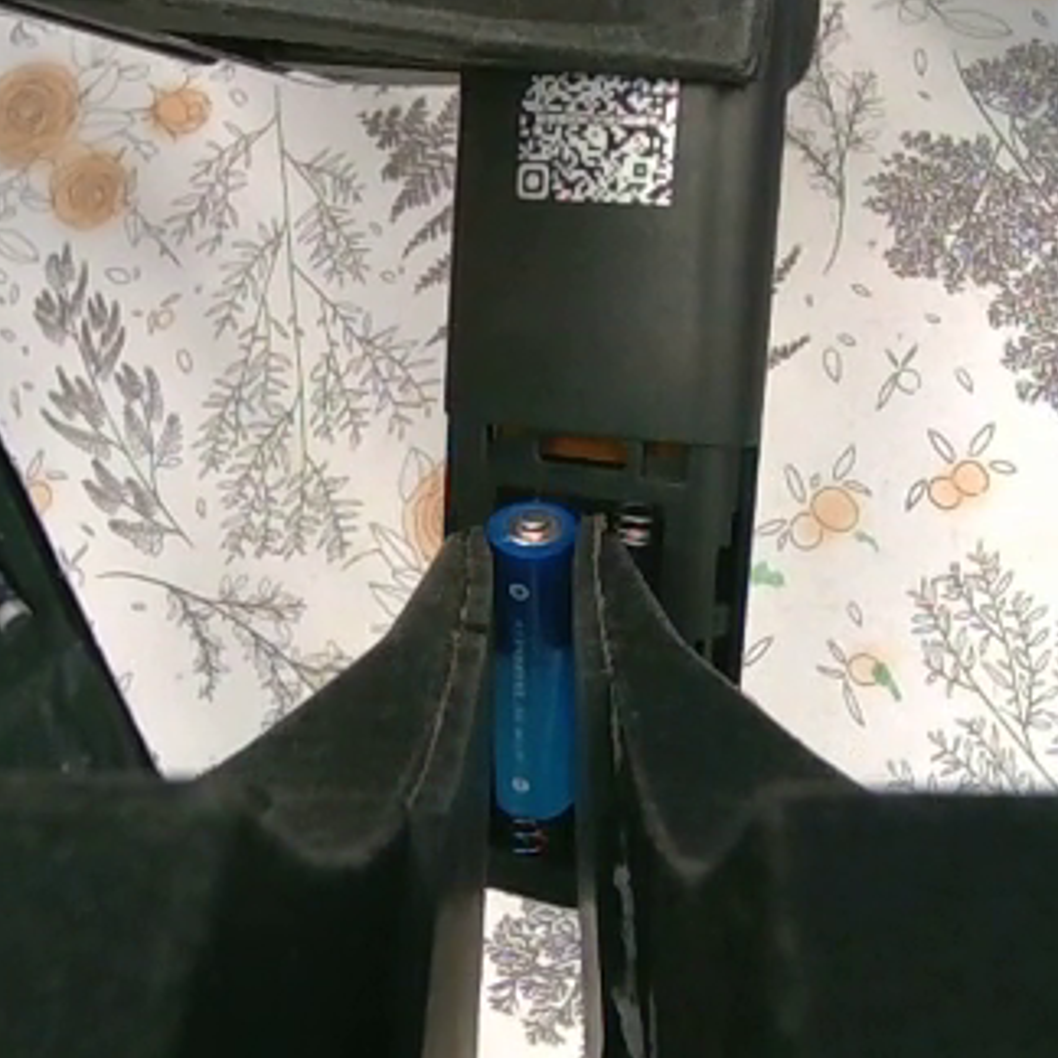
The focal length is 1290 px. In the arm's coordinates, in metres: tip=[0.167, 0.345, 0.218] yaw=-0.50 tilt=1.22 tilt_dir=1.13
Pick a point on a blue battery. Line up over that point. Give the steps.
Blue battery: pixel (533, 697)
Spot straight below the gripper: (537, 564)
Gap right in the picture: about 0.000 m
Gap up in the picture: about -0.015 m
Picture right, in the arm's axes = (cos(yaw), sin(yaw)) = (cos(-0.50), sin(-0.50)) = (0.878, -0.479)
Picture up, in the arm's axes = (-sin(yaw), cos(yaw)) = (0.479, 0.878)
Move = gap right * picture right + gap up * picture up = 0.000 * (0.878, -0.479) + (-0.015) * (0.479, 0.878) = (-0.007, -0.013) m
Target = tip + move = (0.167, 0.345) + (-0.007, -0.013) = (0.160, 0.332) m
Length of the move = sqrt((-0.007)^2 + (-0.013)^2) = 0.015 m
Lined up to begin with (within 0.02 m)? 0.015 < 0.02, so yes
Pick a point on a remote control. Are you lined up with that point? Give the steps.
Remote control: pixel (615, 302)
Spot straight below the gripper: (537, 564)
Gap right in the picture: about 0.012 m
Gap up in the picture: about 0.027 m
Picture right, in the arm's axes = (cos(yaw), sin(yaw)) = (cos(-0.50), sin(-0.50)) = (0.878, -0.479)
Picture up, in the arm's axes = (-sin(yaw), cos(yaw)) = (0.479, 0.878)
Move = gap right * picture right + gap up * picture up = 0.012 * (0.878, -0.479) + 0.027 * (0.479, 0.878) = (0.023, 0.018) m
Target = tip + move = (0.167, 0.345) + (0.023, 0.018) = (0.190, 0.363) m
Length of the move = sqrt(0.023^2 + 0.018^2) = 0.029 m
Lined up (within 0.02 m)? 0.029 >= 0.02, so no
